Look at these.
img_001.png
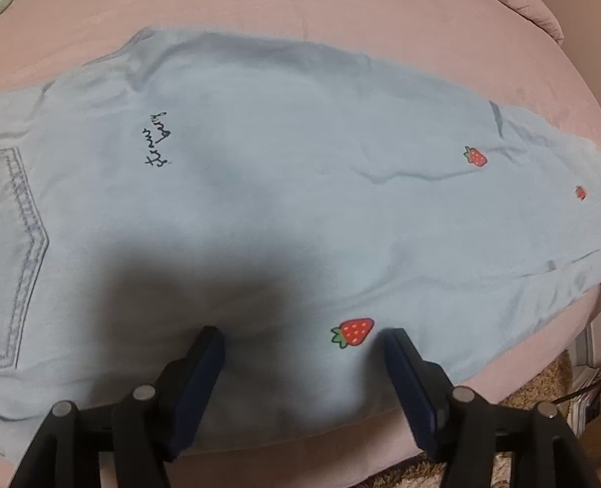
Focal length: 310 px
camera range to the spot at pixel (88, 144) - 11.8 cm
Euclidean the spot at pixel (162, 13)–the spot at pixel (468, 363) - 29.7 cm
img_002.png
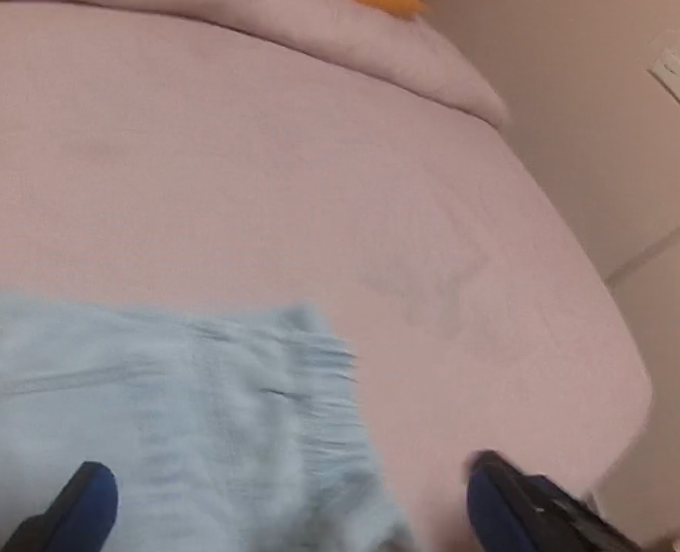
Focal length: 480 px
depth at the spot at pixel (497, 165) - 80.7 cm
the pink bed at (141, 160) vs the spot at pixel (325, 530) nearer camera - The spot at pixel (325, 530)
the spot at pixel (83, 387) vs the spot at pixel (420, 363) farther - The spot at pixel (420, 363)
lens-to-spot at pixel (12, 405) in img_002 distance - 16.9 cm
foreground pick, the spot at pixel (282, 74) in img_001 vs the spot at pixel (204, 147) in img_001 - The spot at pixel (204, 147) in img_001
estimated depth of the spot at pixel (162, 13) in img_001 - 15.7 cm
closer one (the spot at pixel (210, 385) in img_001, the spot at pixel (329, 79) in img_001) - The spot at pixel (210, 385) in img_001
